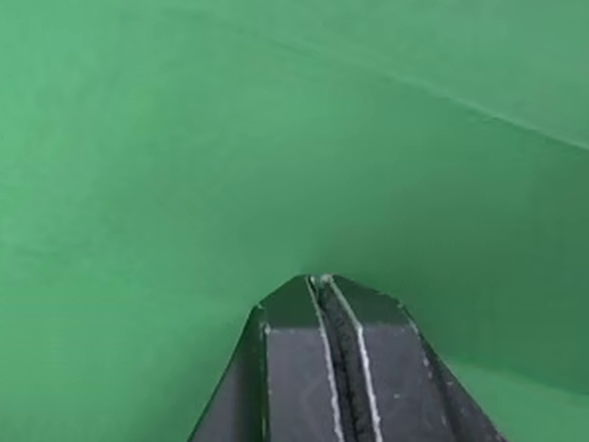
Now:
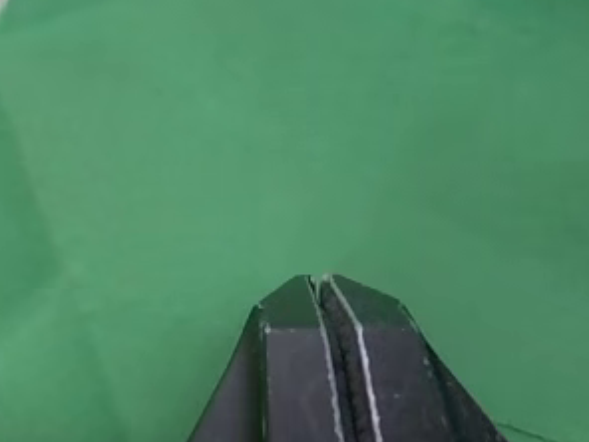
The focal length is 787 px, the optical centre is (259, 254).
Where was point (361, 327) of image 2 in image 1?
on the gripper
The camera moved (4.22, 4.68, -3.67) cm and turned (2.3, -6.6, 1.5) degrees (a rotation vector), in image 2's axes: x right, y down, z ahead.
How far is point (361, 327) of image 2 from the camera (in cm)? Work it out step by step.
Match in image 1: it moves with the camera, so can't triangulate
Estimated depth ≈ 7.3 cm
